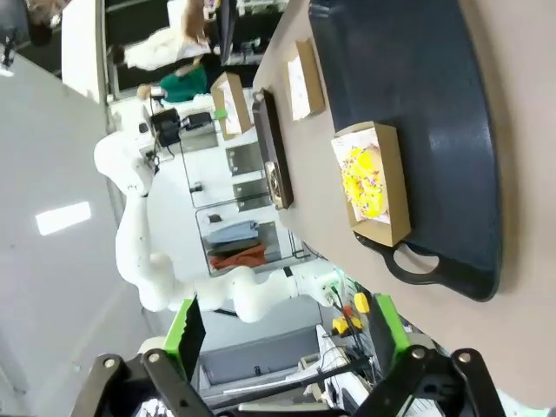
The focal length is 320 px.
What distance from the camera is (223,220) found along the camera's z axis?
4526 millimetres

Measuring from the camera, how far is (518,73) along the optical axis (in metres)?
0.163

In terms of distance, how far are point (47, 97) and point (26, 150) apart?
0.768 meters

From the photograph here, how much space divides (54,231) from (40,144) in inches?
30.88

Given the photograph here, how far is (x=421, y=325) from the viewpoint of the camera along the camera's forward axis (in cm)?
36.4

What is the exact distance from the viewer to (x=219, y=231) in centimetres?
447.1

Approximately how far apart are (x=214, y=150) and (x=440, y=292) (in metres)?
4.399

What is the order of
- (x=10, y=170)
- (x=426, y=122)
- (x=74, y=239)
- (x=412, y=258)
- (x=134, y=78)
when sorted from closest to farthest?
(x=426, y=122), (x=412, y=258), (x=10, y=170), (x=74, y=239), (x=134, y=78)

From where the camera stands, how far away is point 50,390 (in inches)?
58.31

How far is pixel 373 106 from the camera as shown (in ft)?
1.221

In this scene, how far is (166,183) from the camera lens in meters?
4.302

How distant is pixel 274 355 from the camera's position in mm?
4805

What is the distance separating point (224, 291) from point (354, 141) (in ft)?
2.650

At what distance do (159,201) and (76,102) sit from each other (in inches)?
72.97

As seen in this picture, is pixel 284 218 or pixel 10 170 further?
pixel 10 170

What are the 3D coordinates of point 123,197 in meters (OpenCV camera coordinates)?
(-2.230, -0.255, 4.057)

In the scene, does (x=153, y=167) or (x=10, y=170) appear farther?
(x=10, y=170)

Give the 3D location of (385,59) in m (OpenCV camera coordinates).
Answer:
(0.117, -0.177, 0.315)

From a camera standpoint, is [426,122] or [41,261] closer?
[426,122]

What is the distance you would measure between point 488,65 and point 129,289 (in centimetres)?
431.4

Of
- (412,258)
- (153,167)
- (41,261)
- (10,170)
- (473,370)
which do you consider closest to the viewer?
(473,370)

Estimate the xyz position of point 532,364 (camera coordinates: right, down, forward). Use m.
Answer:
(0.215, 0.128, 0.188)

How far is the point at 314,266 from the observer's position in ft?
3.687
